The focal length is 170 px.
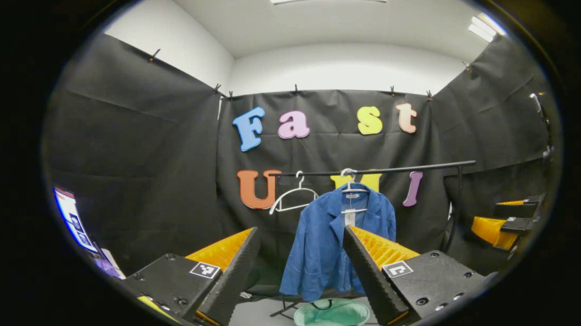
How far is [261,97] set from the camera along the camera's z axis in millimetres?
1158

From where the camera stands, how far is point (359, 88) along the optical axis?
3.627 ft

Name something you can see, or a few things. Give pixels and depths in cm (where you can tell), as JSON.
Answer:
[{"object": "pale green laundry hamper", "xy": [330, 318]}, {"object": "empty white hanger", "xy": [293, 198]}, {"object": "blue jacket", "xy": [330, 236], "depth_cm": 54.8}, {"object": "dark horizontal rail", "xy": [378, 170], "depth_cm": 51.3}]

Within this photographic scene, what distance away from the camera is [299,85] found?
1.17 metres

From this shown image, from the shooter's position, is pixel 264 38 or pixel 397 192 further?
pixel 264 38

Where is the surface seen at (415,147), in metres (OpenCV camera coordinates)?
(0.854, -0.115, 0.922)

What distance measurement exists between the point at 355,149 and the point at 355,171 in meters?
0.50

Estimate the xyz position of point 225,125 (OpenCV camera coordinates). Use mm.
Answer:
(-484, -309, 1143)

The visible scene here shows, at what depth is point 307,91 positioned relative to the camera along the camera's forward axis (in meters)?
1.13

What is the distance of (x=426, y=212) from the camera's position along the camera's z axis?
837 mm

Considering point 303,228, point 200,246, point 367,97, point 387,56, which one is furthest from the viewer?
point 387,56

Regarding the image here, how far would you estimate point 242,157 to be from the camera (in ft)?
3.66

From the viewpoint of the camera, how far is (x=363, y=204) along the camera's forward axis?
1.903ft

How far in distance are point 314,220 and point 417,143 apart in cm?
95.3

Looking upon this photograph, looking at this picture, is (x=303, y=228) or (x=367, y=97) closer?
(x=303, y=228)

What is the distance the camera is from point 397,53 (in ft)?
4.44

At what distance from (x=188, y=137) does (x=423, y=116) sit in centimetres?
162.9

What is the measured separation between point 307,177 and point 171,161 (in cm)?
83.0
